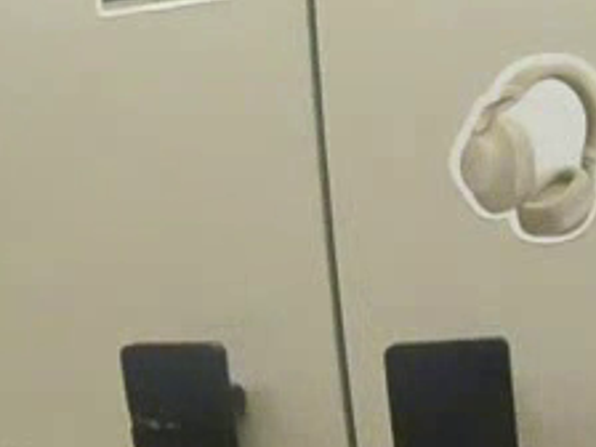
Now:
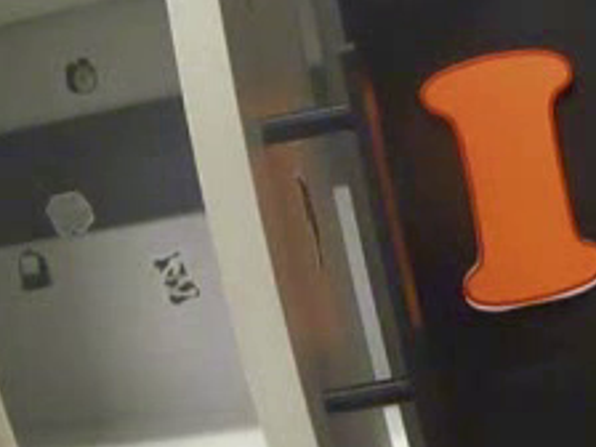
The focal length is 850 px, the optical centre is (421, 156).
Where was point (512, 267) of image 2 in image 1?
out of view
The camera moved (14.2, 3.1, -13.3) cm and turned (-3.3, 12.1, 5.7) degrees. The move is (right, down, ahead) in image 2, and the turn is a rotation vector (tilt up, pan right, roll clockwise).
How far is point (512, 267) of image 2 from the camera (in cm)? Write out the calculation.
In image 1: out of view, so can't triangulate
Estimated depth ≈ 87.1 cm
